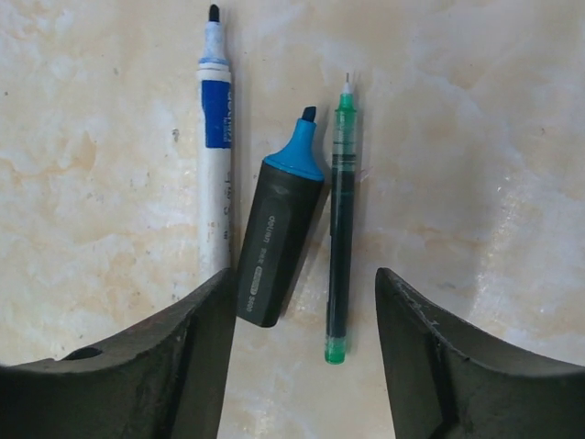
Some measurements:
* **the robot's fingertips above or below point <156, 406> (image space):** above
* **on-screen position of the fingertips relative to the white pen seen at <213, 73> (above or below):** below
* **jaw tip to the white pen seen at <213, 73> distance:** 9 cm
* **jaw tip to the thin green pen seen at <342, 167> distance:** 5 cm
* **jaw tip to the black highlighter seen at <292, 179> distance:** 4 cm
